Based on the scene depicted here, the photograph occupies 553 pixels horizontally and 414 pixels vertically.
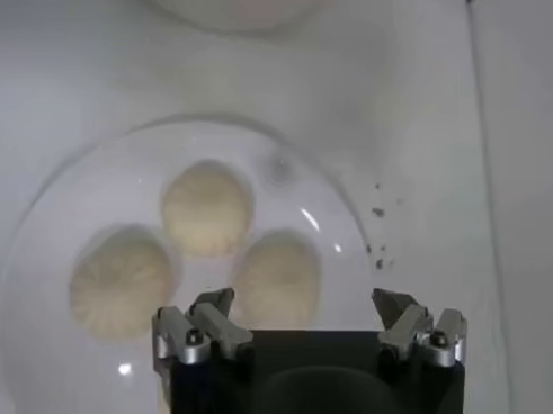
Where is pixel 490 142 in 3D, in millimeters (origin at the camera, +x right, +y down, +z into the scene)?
(244, -74, 411)

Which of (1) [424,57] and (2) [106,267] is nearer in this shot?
(2) [106,267]

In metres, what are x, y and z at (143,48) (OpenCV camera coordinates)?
(-0.126, -0.150, 0.353)

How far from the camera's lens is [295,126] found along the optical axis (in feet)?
1.21

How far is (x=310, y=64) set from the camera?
38.2 centimetres

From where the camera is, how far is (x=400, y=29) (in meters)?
0.41

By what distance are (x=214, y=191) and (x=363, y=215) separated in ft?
0.49

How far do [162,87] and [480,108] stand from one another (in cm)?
34.7

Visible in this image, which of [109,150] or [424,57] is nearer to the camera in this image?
[109,150]

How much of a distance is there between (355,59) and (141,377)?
1.216 feet

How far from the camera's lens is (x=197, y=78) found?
14.09 inches

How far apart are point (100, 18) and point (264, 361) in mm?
354

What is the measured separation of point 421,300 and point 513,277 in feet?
0.38

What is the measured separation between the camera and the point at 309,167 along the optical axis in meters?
0.34

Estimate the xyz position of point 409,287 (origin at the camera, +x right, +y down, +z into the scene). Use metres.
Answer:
(0.134, 0.081, 0.368)

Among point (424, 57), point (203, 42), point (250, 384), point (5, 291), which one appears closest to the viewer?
point (250, 384)

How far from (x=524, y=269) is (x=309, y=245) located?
0.24 m

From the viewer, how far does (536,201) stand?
1.230 ft

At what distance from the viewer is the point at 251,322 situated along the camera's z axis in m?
0.33

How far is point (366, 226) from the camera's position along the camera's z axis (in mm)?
369

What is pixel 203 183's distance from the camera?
338 millimetres

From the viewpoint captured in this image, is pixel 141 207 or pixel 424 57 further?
pixel 424 57

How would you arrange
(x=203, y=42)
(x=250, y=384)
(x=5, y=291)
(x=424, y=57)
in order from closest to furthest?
(x=250, y=384) → (x=5, y=291) → (x=203, y=42) → (x=424, y=57)
